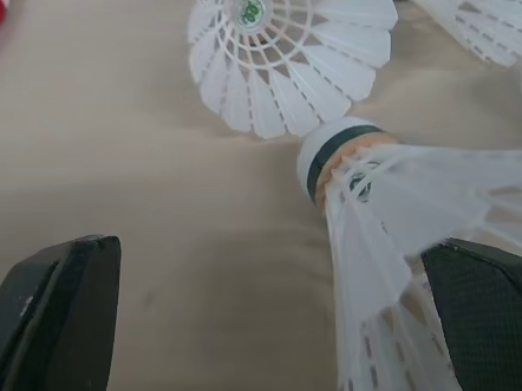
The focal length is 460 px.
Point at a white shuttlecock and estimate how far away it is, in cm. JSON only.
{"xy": [292, 19], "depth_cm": 15.2}
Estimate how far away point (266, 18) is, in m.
0.15
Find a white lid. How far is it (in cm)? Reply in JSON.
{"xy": [326, 131], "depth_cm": 12.8}
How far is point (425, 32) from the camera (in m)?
0.17
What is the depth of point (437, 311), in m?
0.10
